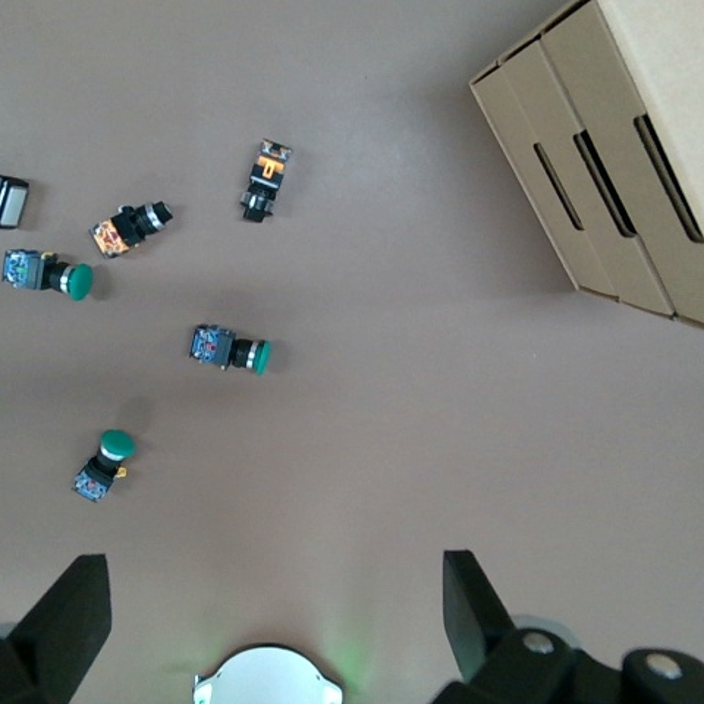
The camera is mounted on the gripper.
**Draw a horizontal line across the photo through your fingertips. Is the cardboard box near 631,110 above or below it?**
above

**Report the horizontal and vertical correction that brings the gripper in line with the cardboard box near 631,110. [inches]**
8.0 to the right; 7.3 up

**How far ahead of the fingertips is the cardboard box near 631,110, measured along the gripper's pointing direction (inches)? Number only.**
7.6

